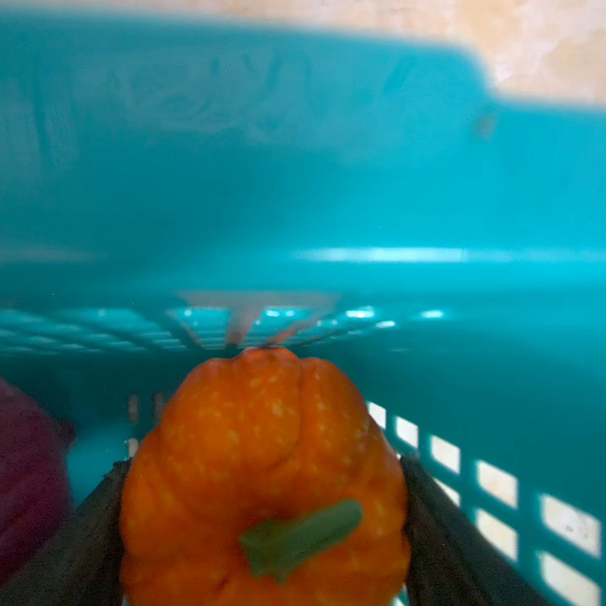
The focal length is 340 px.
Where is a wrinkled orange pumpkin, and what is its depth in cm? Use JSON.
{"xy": [263, 461], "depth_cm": 7.3}
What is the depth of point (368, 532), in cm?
7.2
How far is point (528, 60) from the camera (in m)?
0.141
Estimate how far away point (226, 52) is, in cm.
12.7
